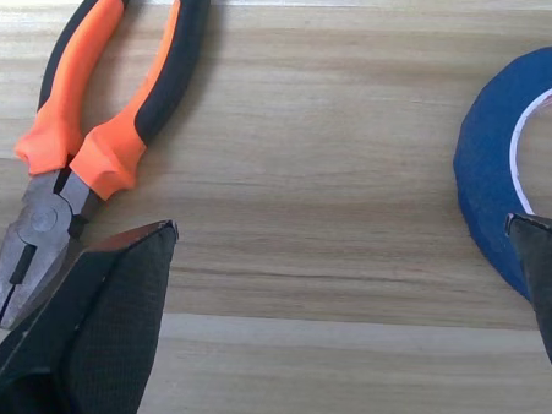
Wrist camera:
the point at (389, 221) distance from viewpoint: 6.6 inches.
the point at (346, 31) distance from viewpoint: 7.7 inches.
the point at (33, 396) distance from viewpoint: 2.4 inches.
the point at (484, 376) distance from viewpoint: 6.0 inches.
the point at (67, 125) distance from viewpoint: 6.7 inches.
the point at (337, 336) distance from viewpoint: 6.3 inches.
